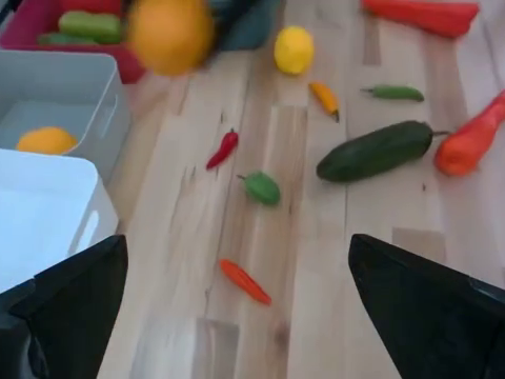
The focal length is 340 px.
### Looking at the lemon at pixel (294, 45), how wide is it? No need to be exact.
Around 47mm.

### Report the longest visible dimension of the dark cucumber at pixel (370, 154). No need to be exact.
Around 127mm.

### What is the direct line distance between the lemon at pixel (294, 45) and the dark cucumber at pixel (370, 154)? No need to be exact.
Around 167mm.

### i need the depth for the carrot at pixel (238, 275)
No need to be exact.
Around 313mm.

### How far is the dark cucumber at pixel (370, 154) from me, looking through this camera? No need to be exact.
Around 340mm.

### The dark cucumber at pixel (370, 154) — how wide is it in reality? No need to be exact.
Around 41mm.

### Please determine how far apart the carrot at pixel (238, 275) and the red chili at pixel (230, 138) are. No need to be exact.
Around 158mm.

